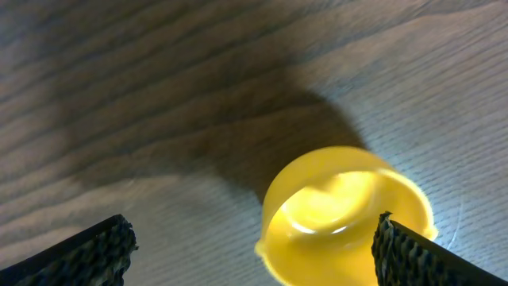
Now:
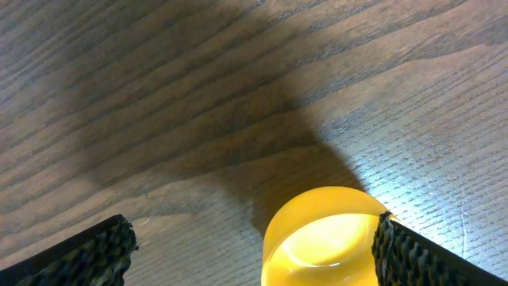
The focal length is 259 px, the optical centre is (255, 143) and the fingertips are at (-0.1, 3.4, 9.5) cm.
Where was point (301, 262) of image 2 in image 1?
[301, 228]
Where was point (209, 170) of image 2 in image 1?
[201, 128]
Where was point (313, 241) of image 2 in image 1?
[313, 205]
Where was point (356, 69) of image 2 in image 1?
[367, 21]
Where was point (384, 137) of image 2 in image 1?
[390, 99]
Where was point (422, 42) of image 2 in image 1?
out of view
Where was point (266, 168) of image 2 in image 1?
[263, 127]
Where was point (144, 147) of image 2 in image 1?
[128, 99]
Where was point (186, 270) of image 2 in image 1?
[172, 237]
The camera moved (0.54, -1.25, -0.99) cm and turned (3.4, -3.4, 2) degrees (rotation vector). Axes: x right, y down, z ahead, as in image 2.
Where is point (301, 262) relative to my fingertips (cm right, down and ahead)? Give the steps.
Match in image 1: (301, 228)
Lens distortion: small, but the shift is too small to rely on once the turn is undone
Depth by eye ≈ 12.9 cm
Right of the camera = (x - centre x) · depth / focal length = (301 - 255) · 12.9 / 259 = 2.3 cm
Down from the camera = (y - centre y) · depth / focal length = (262 - 143) · 12.9 / 259 = 5.9 cm
From the fingertips = (right, down, depth) - fingertips = (2.3, 5.9, 12.9) - (-0.1, 3.4, 9.5) = (2.4, 2.5, 3.4) cm
Between the fingers? no
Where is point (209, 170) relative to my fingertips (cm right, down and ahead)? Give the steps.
Match in image 1: (201, 128)
Lens distortion: small
Without the rotation = (201, 128) rotated by (-3.4, 3.4, -2) degrees = (217, 145)
Shift in y = 145 - 170 = -25 px
Pixels from centre = 145 - 143 = 2 px
Depth = (focal length · move down - pixels from centre · move ahead) / shift = (259 · (-1.25) - 2 · (-0.99)) / (-25) = (-323.75 - (-1.98)) / (-25) = -321.77 / (-25) = 12.9 cm
Right of the camera = (x - centre x) · depth / focal length = (209 - 255) · 12.9 / 259 = -2.3 cm
Down from the camera = (y - centre y) · depth / focal length = (170 - 143) · 12.9 / 259 = 1.3 cm
From the fingertips = (right, down, depth) - fingertips = (-2.3, 1.3, 12.9) - (-0.1, 3.4, 9.5) = (-2.2, -2.1, 3.4) cm
Between the fingers? no
